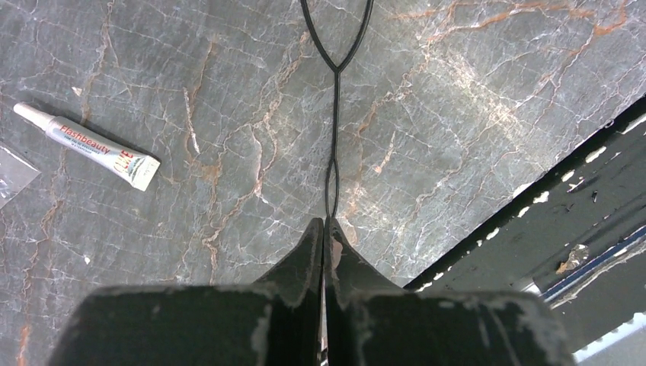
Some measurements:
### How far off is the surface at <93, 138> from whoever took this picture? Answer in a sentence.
The depth is 0.168 metres.

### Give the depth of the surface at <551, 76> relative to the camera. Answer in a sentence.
That's 0.160 metres.

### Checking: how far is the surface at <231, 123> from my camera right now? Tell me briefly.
Looks like 0.172 metres.

